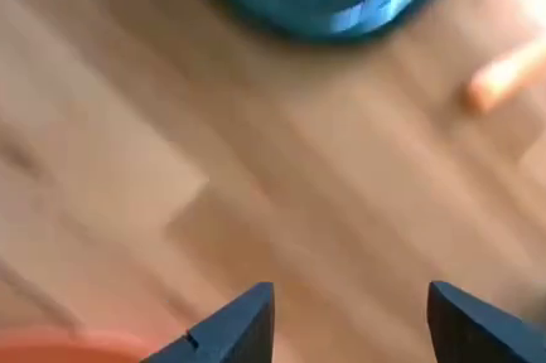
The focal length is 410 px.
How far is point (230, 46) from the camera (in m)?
0.205
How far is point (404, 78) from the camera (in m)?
0.225
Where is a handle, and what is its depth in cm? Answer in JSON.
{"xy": [516, 68], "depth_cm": 23.2}
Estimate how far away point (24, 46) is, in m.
0.185
